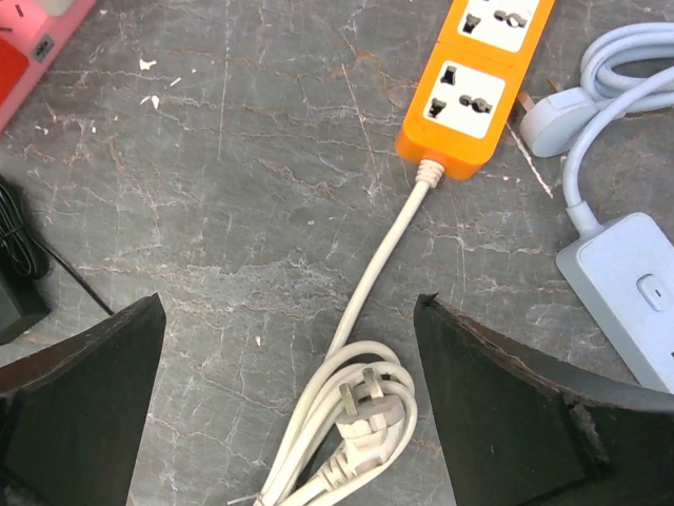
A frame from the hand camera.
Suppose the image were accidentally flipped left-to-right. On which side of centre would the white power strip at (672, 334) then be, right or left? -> Left.
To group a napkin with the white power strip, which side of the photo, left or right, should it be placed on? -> Right.
